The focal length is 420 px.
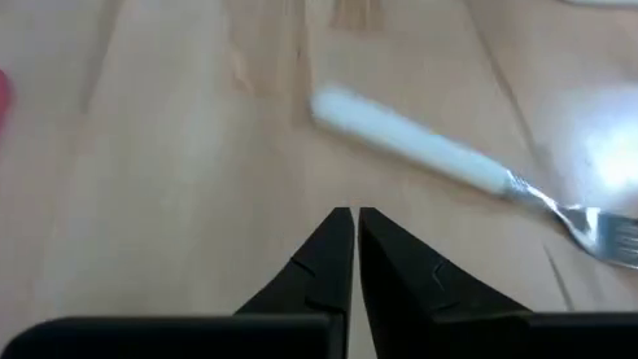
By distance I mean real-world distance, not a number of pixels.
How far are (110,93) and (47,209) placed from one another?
0.176ft

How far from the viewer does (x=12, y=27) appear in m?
0.180

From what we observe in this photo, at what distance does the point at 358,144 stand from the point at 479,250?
6.2cm

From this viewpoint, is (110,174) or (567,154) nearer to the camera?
(110,174)

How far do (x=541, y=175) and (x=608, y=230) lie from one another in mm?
33

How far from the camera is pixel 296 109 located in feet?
0.595

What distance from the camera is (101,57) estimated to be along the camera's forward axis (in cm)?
17.9

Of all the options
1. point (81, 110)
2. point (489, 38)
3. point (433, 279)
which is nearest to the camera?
point (433, 279)

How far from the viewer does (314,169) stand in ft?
0.545

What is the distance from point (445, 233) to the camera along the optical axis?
0.160m

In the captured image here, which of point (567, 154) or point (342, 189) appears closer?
point (342, 189)

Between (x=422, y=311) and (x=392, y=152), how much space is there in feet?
0.387

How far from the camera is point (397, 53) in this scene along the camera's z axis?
0.213 metres

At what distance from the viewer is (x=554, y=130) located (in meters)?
0.202

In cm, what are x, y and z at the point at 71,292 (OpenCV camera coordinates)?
(-7.3, 3.3, 12.7)

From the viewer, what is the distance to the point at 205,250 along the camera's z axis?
141mm

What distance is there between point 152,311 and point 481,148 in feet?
0.478

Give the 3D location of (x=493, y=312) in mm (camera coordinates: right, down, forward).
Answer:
(25, 19, 60)

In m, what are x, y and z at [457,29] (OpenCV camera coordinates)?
(0.078, -0.085, 0.235)

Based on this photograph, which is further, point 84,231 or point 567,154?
point 567,154

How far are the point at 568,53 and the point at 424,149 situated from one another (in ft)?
0.434

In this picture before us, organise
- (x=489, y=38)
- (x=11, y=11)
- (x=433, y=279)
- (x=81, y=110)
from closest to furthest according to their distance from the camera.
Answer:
(x=433, y=279) < (x=81, y=110) < (x=11, y=11) < (x=489, y=38)

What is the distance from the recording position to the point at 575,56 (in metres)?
0.239
